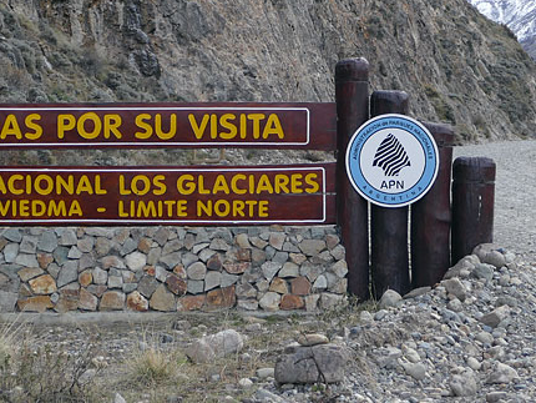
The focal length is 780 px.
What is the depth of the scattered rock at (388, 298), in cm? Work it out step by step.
Endpoints: (378, 300), (402, 300)
Real size ≈ 21.0 cm
Size in the image = 402 - 378 = 24 px
Distance from the camera = focal length · real size / size in the image = 780 · 21.0 / 24 = 682.5 cm
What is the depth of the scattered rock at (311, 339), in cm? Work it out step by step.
Endpoints: (297, 341), (328, 338)
Real size ≈ 22.3 cm
Size in the image = √((328 - 297)² + (341 - 338)²) = 31 px
Distance from the camera = focal length · real size / size in the image = 780 · 22.3 / 31 = 561.1 cm
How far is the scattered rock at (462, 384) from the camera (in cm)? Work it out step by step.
Endpoints: (448, 382), (478, 382)
Real size ≈ 19.7 cm
Size in the image = 478 - 448 = 30 px
Distance from the camera = focal length · real size / size in the image = 780 · 19.7 / 30 = 512.2 cm
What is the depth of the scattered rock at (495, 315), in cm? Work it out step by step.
Endpoints: (481, 323), (509, 308)
Real size ≈ 25.7 cm
Size in the image = √((509 - 481)² + (323 - 308)²) = 32 px
Distance from the camera = focal length · real size / size in the image = 780 · 25.7 / 32 = 626.4 cm
